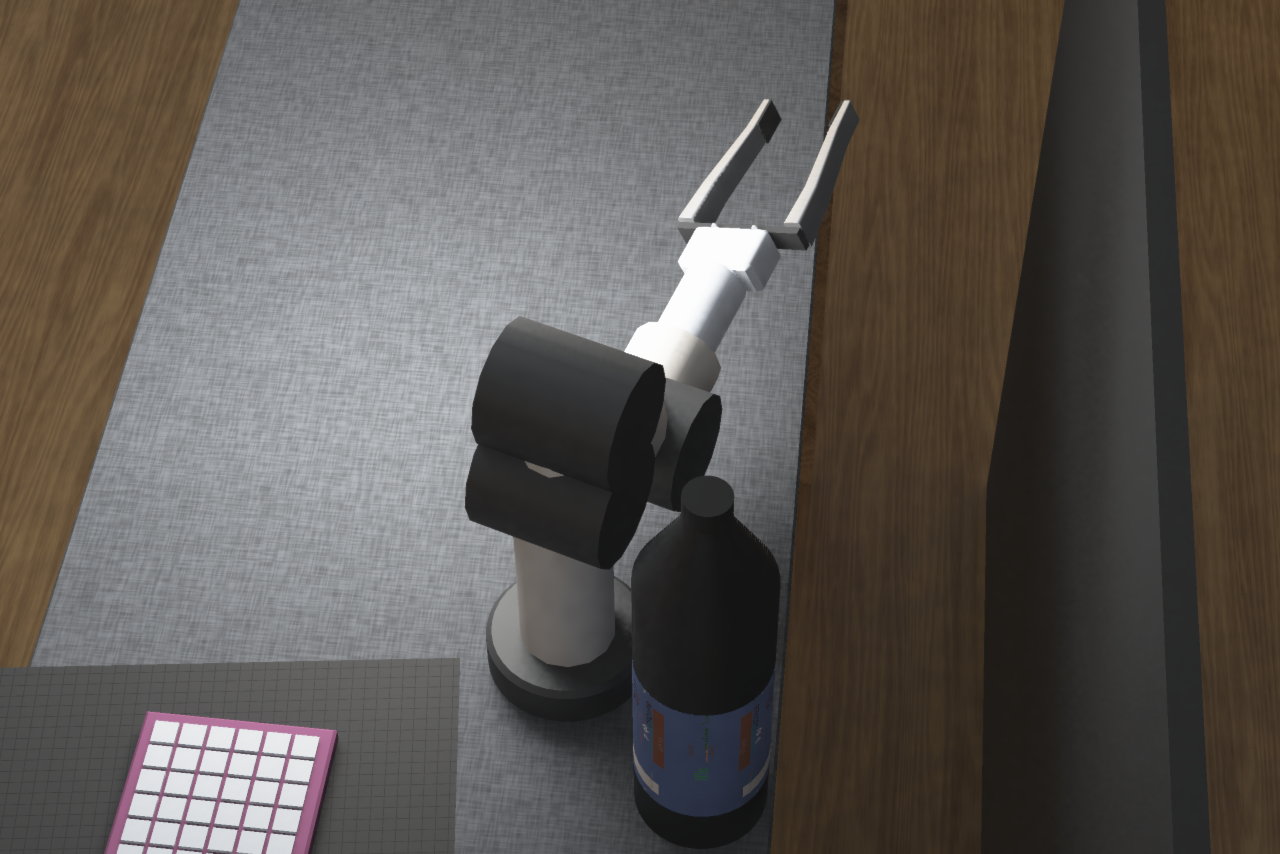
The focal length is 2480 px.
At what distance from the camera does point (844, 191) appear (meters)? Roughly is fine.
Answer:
I'd estimate 3.3 metres.
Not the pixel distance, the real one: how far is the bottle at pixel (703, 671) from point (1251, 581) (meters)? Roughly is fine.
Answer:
I'd say 1.6 metres.
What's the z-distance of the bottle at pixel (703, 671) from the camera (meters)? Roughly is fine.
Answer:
I'd estimate 1.5 metres.
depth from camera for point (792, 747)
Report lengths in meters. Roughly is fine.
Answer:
Point (792, 747) sits about 2.7 metres away.
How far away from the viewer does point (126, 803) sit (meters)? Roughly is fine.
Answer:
About 1.6 metres from the camera.
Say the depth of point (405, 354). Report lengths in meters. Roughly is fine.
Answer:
It's about 1.9 metres away.
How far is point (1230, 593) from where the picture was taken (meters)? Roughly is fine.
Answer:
Point (1230, 593) sits about 2.8 metres away.
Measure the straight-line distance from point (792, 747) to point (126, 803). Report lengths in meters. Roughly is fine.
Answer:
Around 1.2 metres, point to point.
